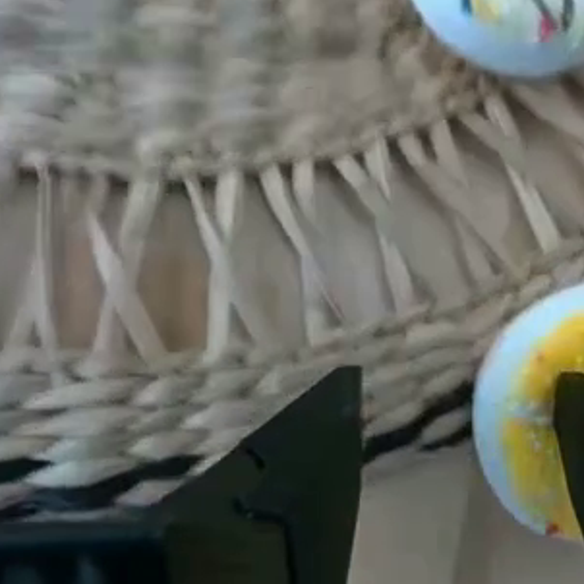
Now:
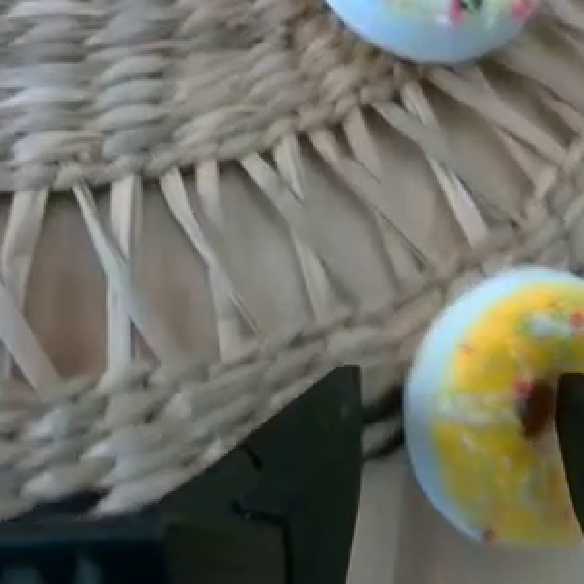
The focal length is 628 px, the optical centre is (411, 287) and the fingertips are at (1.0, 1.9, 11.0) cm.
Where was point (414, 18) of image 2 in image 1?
[505, 36]
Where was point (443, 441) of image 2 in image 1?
[510, 437]
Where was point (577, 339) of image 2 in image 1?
out of view
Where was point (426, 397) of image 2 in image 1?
[496, 393]
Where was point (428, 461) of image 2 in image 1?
[494, 455]
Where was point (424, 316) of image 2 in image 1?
[498, 317]
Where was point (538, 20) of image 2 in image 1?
out of view
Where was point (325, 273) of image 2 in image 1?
[407, 270]
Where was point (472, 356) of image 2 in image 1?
[544, 363]
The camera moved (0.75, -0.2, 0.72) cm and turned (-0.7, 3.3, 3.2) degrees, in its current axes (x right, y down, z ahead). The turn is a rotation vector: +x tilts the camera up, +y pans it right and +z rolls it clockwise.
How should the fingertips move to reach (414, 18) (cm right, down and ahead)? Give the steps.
Same point in image 1: (505, 36)
Lens distortion: small
Corrected for the turn = (505, 36) rotated by (0.7, -3.3, -3.2) degrees = (454, 25)
Shift in x = 454 - 414 = 40 px
Pixels from centre = 454 - 411 = 43 px
Depth = (focal length × move right - pixels from centre × move ahead) / shift = (628 × 0.75 - 43 × 0.72) / 40 = (471 - 30.96) / 40 = 440.04 / 40 = 11.0 cm
Right of the camera = (x - centre x) × depth / focal length = (414 - 411) × 11.0 / 628 = 0.1 cm
Down from the camera = (y - centre y) × depth / focal length = (18 - 287) × 11.0 / 628 = -4.7 cm
From the fingertips = (right, down, depth) - fingertips = (0.1, -4.7, 11.0) - (1.0, 1.9, 11.0) = (-0.9, -6.6, 0.0) cm
Is that point where the fingertips would close? no
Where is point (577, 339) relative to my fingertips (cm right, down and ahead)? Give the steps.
Same point in image 1: out of view, so can't triangulate
Depth ≈ 10.5 cm
Right of the camera = (x - centre x) × depth / focal length = (577 - 411) × 10.5 / 628 = 2.8 cm
Down from the camera = (y - centre y) × depth / focal length = (339 - 287) × 10.5 / 628 = 0.9 cm
From the fingertips = (right, down, depth) - fingertips = (2.8, 0.9, 10.5) - (1.0, 1.9, 11.0) = (1.8, -1.0, -0.5) cm
Is that point where the fingertips would close? maybe
